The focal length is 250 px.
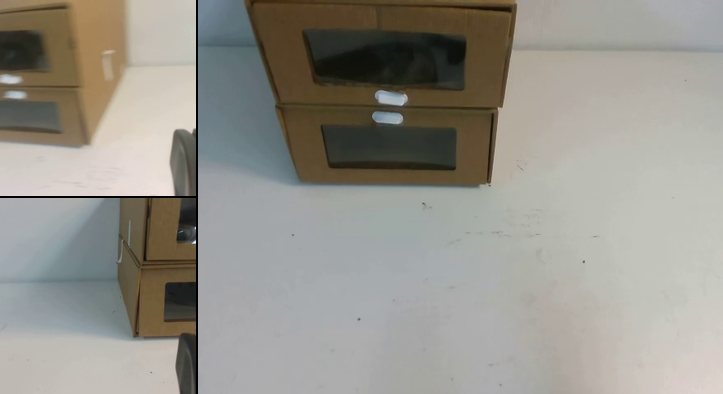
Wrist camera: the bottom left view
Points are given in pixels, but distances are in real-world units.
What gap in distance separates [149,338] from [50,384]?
202 mm

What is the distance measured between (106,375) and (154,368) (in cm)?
7.7

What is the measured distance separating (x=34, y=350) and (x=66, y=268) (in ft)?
1.166

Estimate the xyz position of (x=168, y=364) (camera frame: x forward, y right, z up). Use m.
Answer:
(0.392, 0.112, -0.110)

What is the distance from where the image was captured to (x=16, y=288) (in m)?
0.707

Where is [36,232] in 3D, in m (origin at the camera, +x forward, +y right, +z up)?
(0.689, -0.167, 0.176)

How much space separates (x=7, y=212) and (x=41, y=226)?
0.090 m

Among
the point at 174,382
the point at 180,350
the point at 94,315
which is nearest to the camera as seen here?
the point at 180,350

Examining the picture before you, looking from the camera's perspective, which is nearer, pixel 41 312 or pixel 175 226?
pixel 175 226

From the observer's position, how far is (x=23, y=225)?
68.0cm

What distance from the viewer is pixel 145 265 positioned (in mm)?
399

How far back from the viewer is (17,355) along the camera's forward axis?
0.419 meters

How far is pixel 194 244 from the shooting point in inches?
15.04

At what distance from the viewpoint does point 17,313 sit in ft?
1.853

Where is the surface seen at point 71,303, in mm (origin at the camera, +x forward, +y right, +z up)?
(610, -65, -20)

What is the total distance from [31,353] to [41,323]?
0.107 m

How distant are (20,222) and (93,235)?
19.8 centimetres

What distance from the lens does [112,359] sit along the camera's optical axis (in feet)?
1.333

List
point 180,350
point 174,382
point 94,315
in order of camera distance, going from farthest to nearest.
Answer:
point 94,315, point 174,382, point 180,350

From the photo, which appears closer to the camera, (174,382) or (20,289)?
(174,382)

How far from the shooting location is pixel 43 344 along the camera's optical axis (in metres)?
0.447

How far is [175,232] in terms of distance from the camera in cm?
37.4

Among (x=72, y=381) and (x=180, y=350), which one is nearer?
(x=180, y=350)
